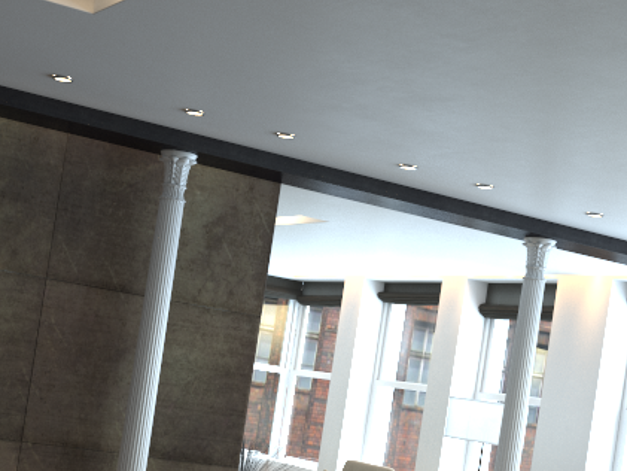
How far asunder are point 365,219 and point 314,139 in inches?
120

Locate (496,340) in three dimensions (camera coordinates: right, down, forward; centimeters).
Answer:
(190, 111, 1402)

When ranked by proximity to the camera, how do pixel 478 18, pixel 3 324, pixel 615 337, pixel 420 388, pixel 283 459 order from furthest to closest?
1. pixel 283 459
2. pixel 420 388
3. pixel 615 337
4. pixel 3 324
5. pixel 478 18

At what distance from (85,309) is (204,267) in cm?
87

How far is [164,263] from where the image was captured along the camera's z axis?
803 cm

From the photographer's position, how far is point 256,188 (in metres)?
8.74

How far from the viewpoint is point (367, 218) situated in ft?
34.8

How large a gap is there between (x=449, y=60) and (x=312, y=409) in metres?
11.3

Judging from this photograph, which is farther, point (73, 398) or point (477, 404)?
point (477, 404)

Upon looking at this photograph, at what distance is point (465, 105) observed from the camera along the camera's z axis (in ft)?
21.0

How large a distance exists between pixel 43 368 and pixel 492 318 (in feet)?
23.2

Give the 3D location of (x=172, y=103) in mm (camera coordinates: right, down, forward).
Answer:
(-772, -715, 7236)

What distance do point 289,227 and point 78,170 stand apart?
3.99 meters

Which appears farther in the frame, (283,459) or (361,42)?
(283,459)

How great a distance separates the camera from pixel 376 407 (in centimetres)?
1547

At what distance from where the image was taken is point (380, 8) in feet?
16.6

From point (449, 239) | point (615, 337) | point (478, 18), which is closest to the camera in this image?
point (478, 18)

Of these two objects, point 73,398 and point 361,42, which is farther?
point 73,398

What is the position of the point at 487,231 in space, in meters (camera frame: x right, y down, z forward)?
(1.24, -0.02, 9.69)

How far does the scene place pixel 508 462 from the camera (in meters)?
9.47

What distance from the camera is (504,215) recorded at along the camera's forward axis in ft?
30.5

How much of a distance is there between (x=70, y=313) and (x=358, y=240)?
4551 millimetres

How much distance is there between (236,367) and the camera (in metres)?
8.62
